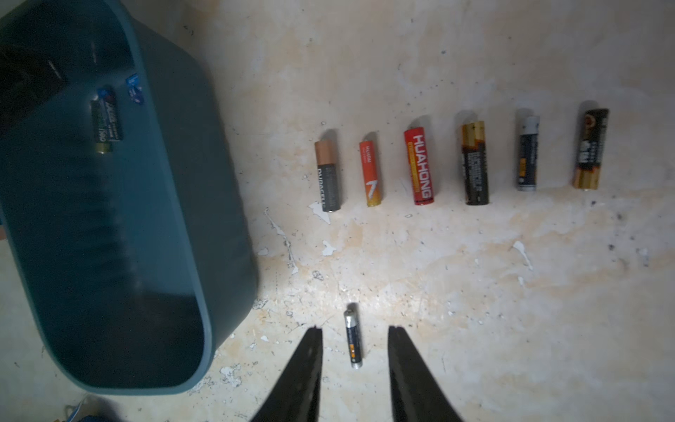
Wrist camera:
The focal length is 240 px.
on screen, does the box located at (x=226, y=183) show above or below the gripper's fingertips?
Above.
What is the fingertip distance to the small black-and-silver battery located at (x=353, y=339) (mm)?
Roughly 101 millimetres.
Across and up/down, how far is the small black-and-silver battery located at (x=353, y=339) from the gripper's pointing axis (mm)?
2 millimetres to the right and 81 millimetres down.
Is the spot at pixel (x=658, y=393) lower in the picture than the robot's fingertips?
Yes.
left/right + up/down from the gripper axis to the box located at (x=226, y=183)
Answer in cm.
9.7 centimetres to the left and 2.1 centimetres up.
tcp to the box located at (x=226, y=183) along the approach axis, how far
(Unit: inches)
Roughly 4.3 inches.
